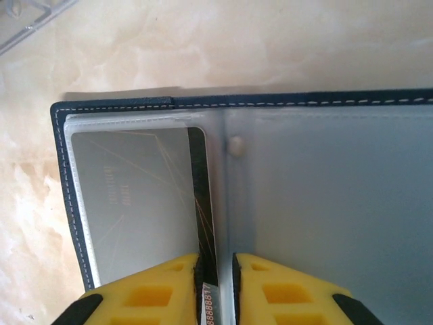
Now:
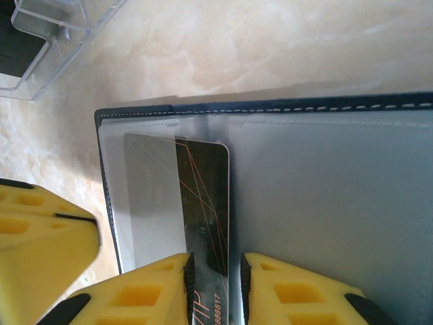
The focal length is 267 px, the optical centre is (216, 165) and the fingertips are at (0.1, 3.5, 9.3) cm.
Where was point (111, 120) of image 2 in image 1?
[80, 115]
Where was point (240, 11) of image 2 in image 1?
[274, 8]
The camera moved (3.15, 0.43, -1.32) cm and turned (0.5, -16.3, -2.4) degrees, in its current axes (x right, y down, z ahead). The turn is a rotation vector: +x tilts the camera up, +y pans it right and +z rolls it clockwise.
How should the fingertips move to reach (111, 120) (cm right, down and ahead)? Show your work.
Match in image 1: (80, 115)
Lens distortion: small
Corrected for the turn = (80, 115) rotated by (-0.5, 16.3, 2.4) degrees = (168, 118)
Parallax in x = 168 - 111 = 57 px
Pixels from centre = 168 - 216 = -48 px
Depth = (focal length * move right - pixels from centre * move ahead) / parallax = (267 * 3.15 - (-48) * (-1.32)) / 57 = (841.05 - 63.36) / 57 = 777.69 / 57 = 13.6 cm
Right of the camera = (x - centre x) * depth / focal length = (111 - 216) * 13.6 / 267 = -5.3 cm
Down from the camera = (y - centre y) * depth / focal length = (120 - 165) * 13.6 / 267 = -2.3 cm
Offset = (right, down, depth) - fingertips = (-5.3, -2.3, 13.6) - (0.1, 3.5, 9.3) = (-5.4, -5.8, 4.3) cm
Would closing now pinch that exact spot? no
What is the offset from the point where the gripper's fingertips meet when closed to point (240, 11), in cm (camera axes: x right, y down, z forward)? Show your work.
Match in image 1: (274, 8)
Lens distortion: small
Corrected for the turn = (274, 8) rotated by (-0.5, 16.3, 2.4) degrees = (368, -2)
Parallax in x = 368 - 240 = 128 px
Pixels from centre = 368 - 216 = 152 px
Depth = (focal length * move right - pixels from centre * move ahead) / parallax = (267 * 3.15 - 152 * (-1.32)) / 128 = (841.05 - (-200.64)) / 128 = 1041.69 / 128 = 8.1 cm
Right of the camera = (x - centre x) * depth / focal length = (240 - 216) * 8.1 / 267 = 0.7 cm
Down from the camera = (y - centre y) * depth / focal length = (11 - 165) * 8.1 / 267 = -4.7 cm
Offset = (right, down, depth) - fingertips = (0.7, -4.7, 8.1) - (0.1, 3.5, 9.3) = (0.6, -8.2, -1.2) cm
Would closing now pinch that exact spot? no
